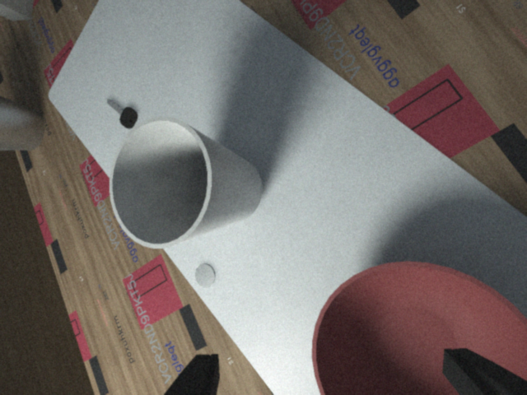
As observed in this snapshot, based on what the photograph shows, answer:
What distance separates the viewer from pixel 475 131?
225mm

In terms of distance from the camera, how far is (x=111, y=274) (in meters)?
0.37

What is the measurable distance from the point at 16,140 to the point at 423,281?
0.48m

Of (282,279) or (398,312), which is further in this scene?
(282,279)

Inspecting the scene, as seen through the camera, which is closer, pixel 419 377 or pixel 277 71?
pixel 419 377

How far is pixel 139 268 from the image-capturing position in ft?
1.16

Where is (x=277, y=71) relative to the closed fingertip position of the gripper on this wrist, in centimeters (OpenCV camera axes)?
(-0.8, -16.7, 19.0)

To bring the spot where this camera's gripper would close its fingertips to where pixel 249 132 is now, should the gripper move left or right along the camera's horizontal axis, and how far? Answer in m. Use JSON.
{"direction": "left", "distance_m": 0.034}

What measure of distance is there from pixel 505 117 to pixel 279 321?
23.3cm

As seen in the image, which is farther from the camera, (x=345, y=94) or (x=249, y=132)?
(x=249, y=132)

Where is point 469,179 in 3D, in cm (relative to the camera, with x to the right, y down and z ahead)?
(14.6, -1.3, 22.6)

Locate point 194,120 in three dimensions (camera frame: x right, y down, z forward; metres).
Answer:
(-0.071, -0.080, 0.327)

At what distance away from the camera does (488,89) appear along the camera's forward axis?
0.731 feet

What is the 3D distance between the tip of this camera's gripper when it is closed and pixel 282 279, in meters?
0.18

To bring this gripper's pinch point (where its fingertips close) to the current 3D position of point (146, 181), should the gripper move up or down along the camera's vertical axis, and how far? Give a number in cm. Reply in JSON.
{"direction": "up", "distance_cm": 6.5}

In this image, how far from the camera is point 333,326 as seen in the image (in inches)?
9.16

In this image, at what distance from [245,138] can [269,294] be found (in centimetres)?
14.6

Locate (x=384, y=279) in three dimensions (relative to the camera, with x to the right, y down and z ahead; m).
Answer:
(0.087, 0.059, 0.228)

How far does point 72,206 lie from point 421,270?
398mm

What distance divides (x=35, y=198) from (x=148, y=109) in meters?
0.23

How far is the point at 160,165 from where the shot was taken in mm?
261

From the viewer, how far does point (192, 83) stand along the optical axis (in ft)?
1.08

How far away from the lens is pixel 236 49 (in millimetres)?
309

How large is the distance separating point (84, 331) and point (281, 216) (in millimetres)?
294

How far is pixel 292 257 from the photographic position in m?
0.28
